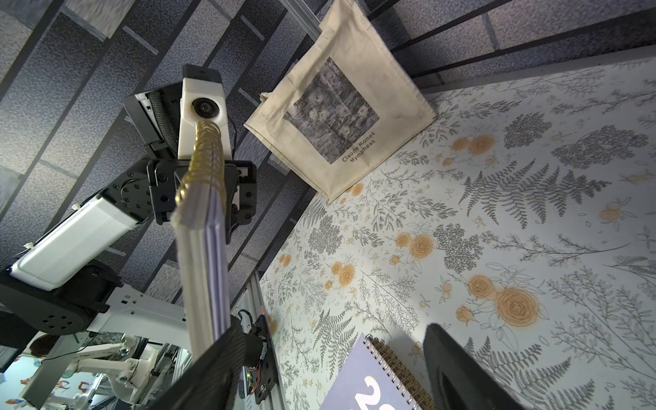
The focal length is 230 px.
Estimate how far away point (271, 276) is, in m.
0.74
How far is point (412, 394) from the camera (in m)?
0.26
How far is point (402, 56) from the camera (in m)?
0.60
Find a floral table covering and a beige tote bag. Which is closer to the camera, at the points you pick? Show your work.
Floral table covering: at (490, 236), depth ≈ 31.6 cm
Beige tote bag: at (347, 107), depth ≈ 53.0 cm
Compare the depths: 31.6 < 53.0
Closer: floral table covering
